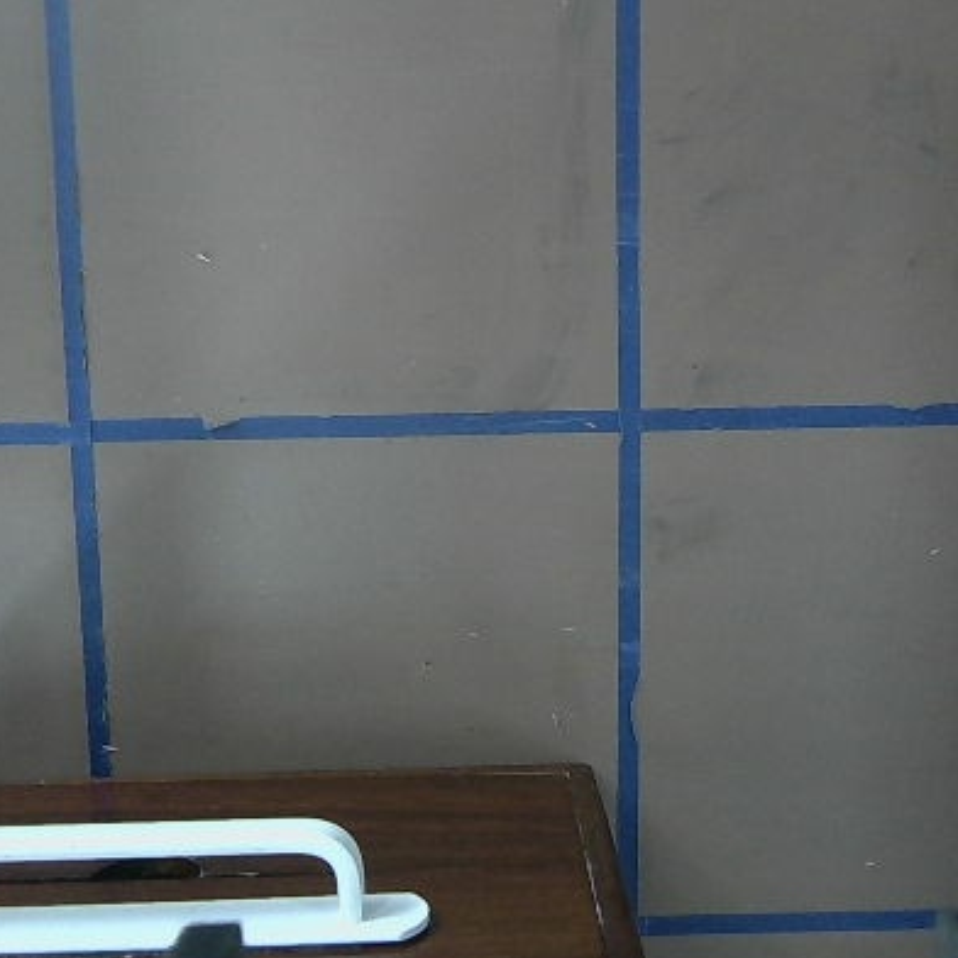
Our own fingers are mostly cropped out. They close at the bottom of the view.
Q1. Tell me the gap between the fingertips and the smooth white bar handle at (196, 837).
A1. 24.1 centimeters

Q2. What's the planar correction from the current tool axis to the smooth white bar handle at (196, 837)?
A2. left: 11.1 centimeters, then down: 6.2 centimeters

